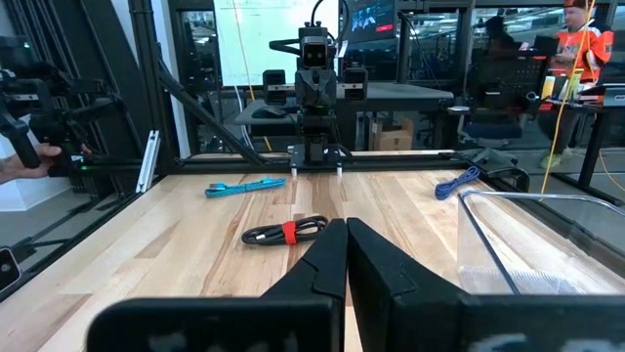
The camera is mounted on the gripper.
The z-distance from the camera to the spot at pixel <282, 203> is 24 inches.
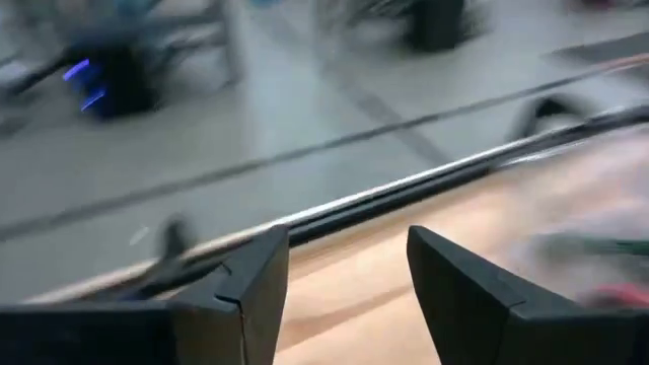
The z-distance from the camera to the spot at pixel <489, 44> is 121 inches.
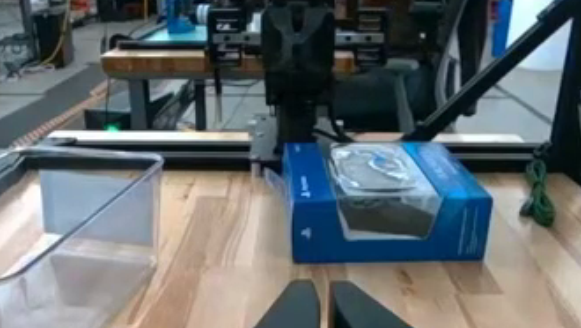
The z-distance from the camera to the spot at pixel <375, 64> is 28 inches.
